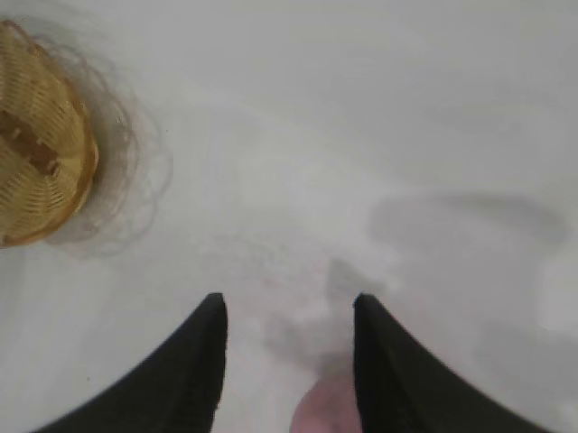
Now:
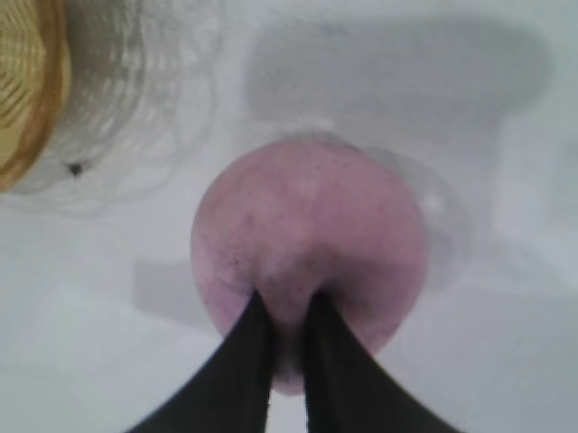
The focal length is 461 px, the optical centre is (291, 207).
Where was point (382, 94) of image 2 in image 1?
[416, 336]
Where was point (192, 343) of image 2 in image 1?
out of view
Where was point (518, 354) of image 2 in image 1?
out of view
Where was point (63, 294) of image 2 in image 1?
out of view
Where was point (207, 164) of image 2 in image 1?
[298, 369]
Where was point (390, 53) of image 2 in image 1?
[421, 311]
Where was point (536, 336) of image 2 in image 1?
out of view
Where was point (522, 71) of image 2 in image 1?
[508, 334]
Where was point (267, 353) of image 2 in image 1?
on the gripper
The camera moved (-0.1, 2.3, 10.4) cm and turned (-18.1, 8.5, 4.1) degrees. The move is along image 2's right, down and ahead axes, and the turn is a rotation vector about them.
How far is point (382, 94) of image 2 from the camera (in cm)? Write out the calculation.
In image 1: (416, 336)
Lens distortion: small
Corrected for the turn = (416, 336) rotated by (18.1, -8.5, -4.1) degrees = (345, 179)
Parallax in y = 179 - 94 = 85 px
Pixels from centre = 179 - 207 = -28 px
Depth = (focal length × move down - pixels from centre × move ahead) / parallax = (461 × 2.3 - (-28) × 10.4) / 85 = (1060.3 - (-291.2)) / 85 = 1351.5 / 85 = 15.9 cm
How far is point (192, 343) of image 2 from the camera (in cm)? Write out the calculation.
In image 1: out of view, so can't triangulate
Depth by eye ≈ 19.3 cm
